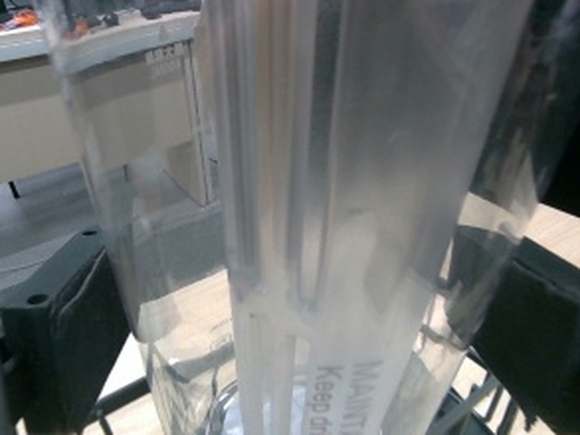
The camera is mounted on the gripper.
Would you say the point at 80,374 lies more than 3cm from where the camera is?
yes

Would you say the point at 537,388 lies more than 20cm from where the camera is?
no

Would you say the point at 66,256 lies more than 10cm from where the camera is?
no

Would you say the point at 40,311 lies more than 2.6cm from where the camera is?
yes

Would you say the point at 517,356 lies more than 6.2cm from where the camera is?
yes

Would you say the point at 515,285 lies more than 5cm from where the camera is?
yes

